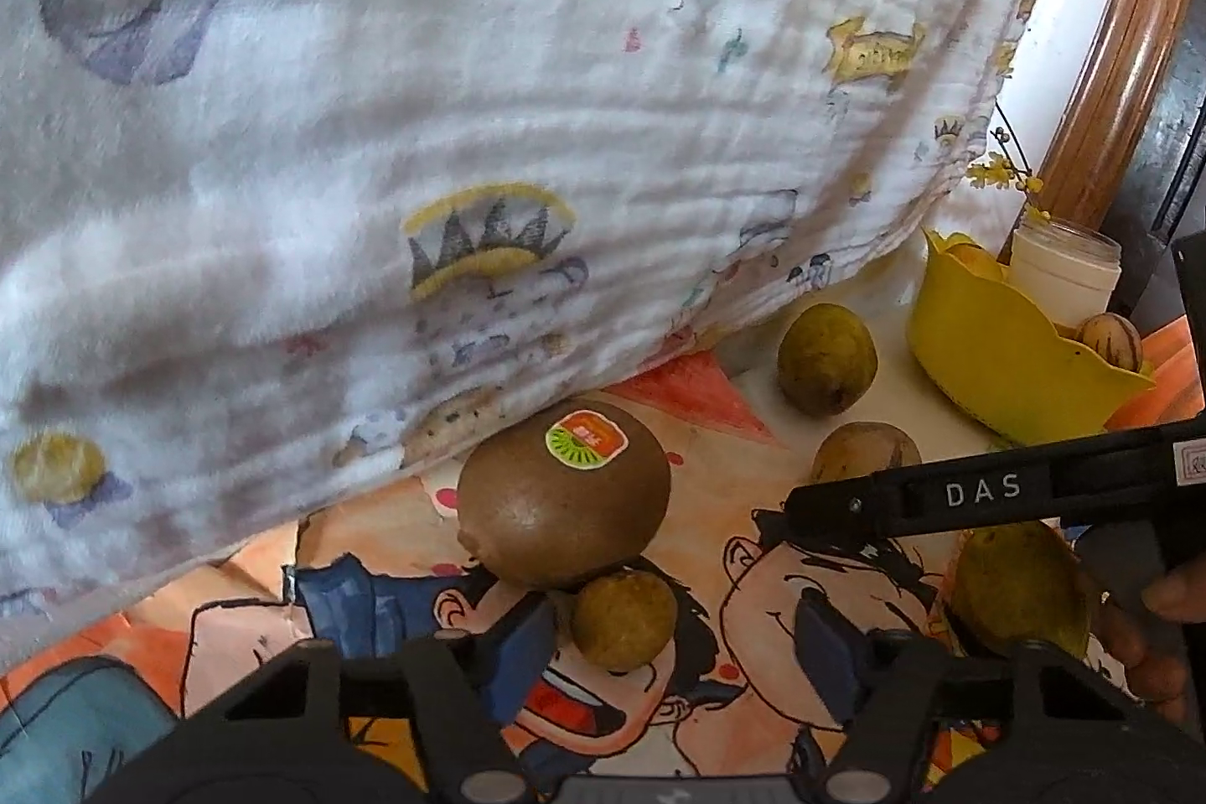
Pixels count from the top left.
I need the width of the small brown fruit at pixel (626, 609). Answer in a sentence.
Side to side, the width of the small brown fruit at pixel (626, 609) is about 0.028 m.
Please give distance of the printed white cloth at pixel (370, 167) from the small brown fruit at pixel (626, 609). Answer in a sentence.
The distance of the printed white cloth at pixel (370, 167) from the small brown fruit at pixel (626, 609) is about 0.118 m.
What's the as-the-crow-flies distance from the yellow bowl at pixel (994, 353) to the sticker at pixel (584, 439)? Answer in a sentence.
distance from the yellow bowl at pixel (994, 353) to the sticker at pixel (584, 439) is roughly 0.312 m
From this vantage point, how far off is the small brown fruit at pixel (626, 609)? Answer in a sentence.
From where the picture was taken, the small brown fruit at pixel (626, 609) is about 0.154 m away.
